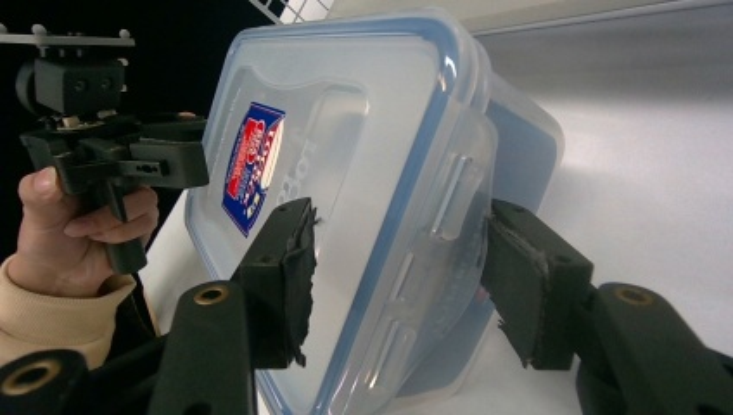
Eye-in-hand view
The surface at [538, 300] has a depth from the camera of 7.0 centimetres.
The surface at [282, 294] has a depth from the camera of 7.0 centimetres.
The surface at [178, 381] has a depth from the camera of 4.6 centimetres.
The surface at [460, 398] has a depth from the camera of 13.4 centimetres.
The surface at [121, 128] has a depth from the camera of 24.8 centimetres.
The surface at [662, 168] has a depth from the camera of 12.1 centimetres.
